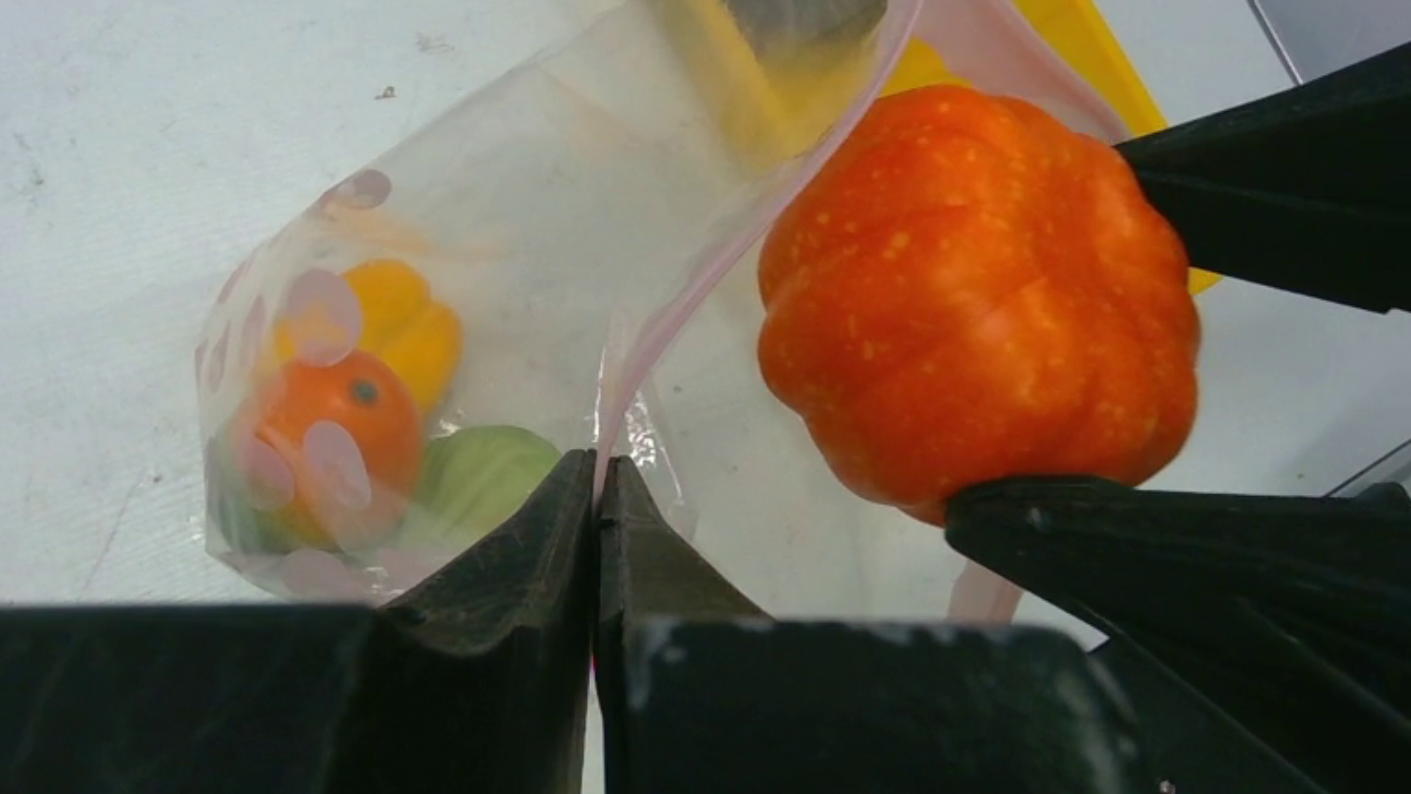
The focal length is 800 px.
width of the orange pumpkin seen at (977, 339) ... 7.4 cm
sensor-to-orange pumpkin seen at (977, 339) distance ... 11.6 cm
